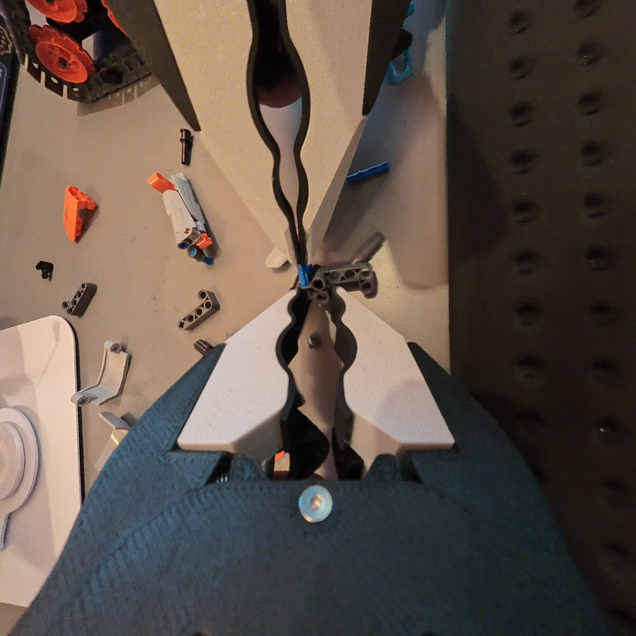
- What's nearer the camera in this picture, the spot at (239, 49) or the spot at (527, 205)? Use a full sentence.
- For the spot at (239, 49) versus the spot at (527, 205), closer to the camera is the spot at (239, 49).
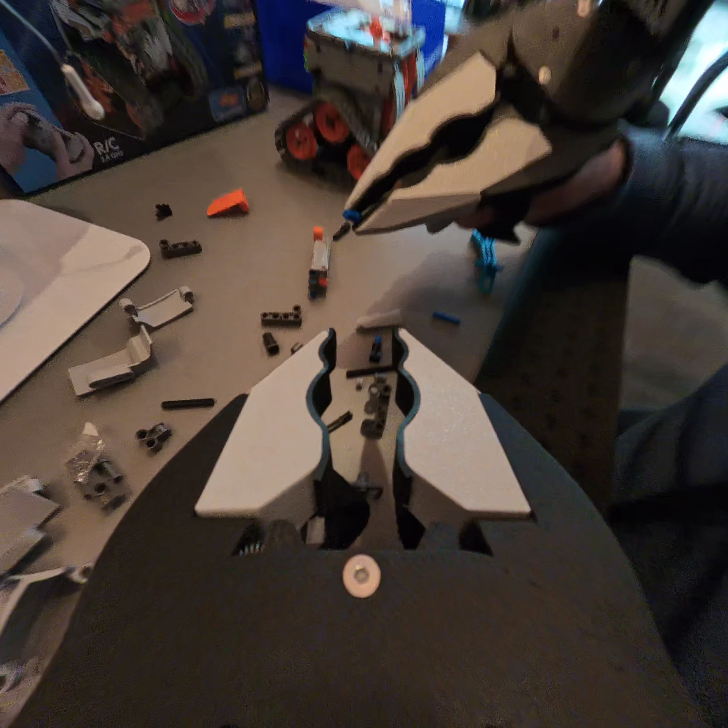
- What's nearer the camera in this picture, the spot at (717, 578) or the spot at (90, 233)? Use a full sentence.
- For the spot at (717, 578) versus the spot at (90, 233), closer to the camera is the spot at (717, 578).
